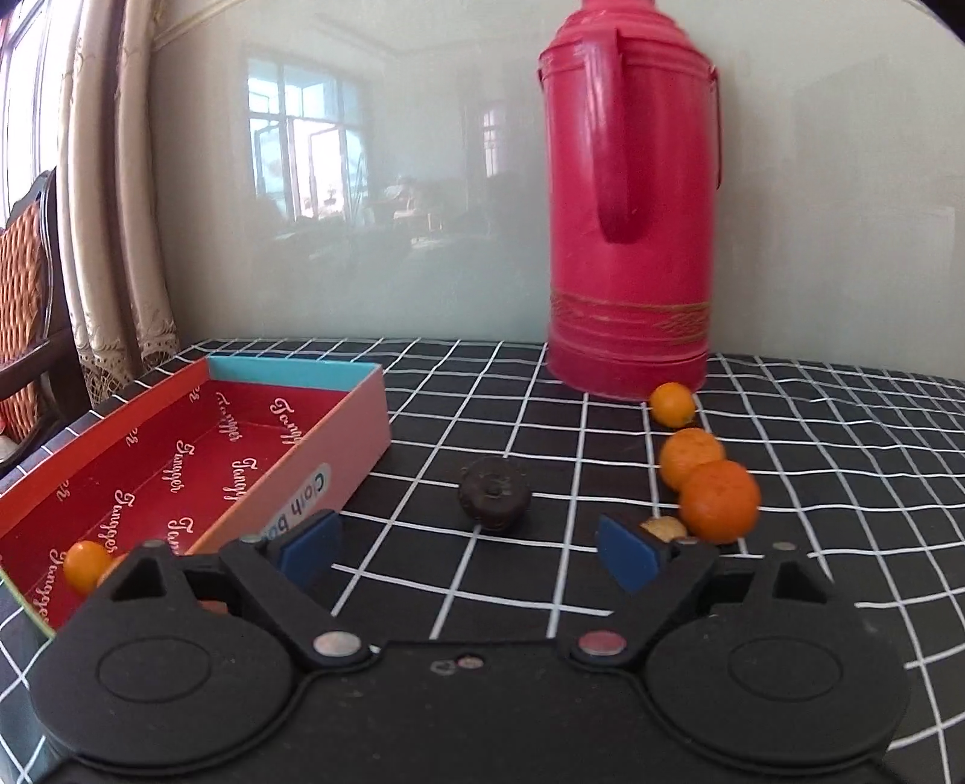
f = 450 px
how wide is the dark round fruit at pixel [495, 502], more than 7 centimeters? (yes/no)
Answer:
No.
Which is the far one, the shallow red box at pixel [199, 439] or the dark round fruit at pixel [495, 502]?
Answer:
the shallow red box
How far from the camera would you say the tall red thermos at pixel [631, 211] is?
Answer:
Somewhere near 26.5 centimeters.
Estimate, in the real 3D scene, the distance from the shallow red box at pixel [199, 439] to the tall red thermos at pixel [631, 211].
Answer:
Around 35.6 centimeters, point to point.
